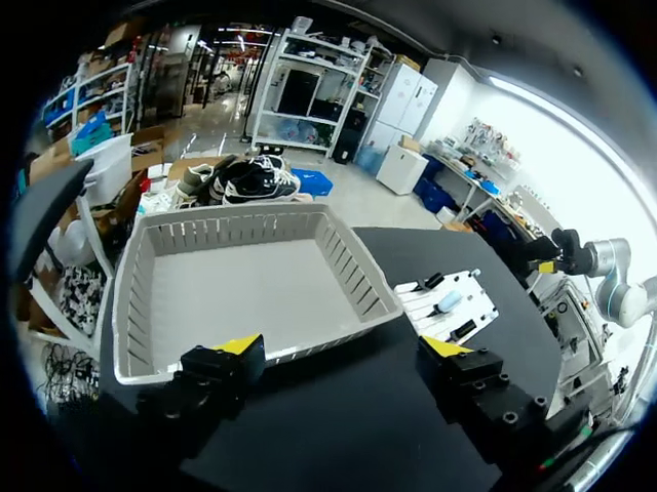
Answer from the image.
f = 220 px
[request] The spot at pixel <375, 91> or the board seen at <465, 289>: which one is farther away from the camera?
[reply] the spot at pixel <375, 91>
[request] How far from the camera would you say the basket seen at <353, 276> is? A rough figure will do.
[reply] 34 cm
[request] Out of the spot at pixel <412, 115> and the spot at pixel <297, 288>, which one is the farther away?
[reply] the spot at pixel <412, 115>
